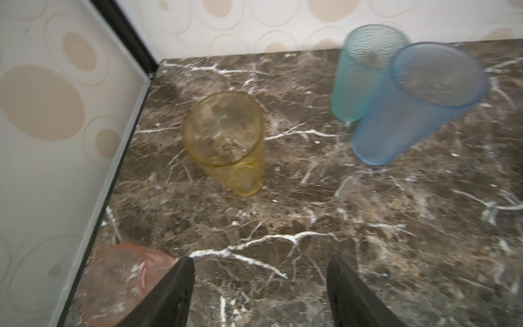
the blue tumbler near column 434, row 82 offset from the gripper tips along pointing direction:
16.3 cm.
vertical TCP jog to the blue tumbler near column 434, row 82 in wrist frame:
Up 7.0 cm.
L/R of the blue tumbler near column 434, row 82 w.r.t. gripper:
Right.
